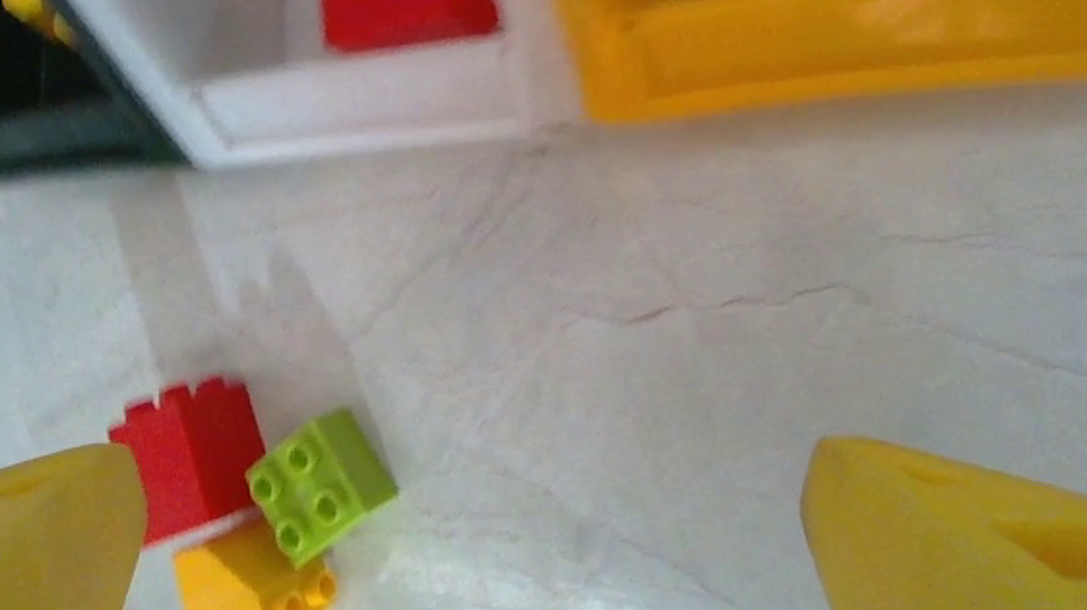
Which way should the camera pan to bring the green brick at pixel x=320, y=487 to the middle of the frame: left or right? left
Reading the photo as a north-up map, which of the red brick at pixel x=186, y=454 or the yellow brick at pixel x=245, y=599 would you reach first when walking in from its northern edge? the red brick
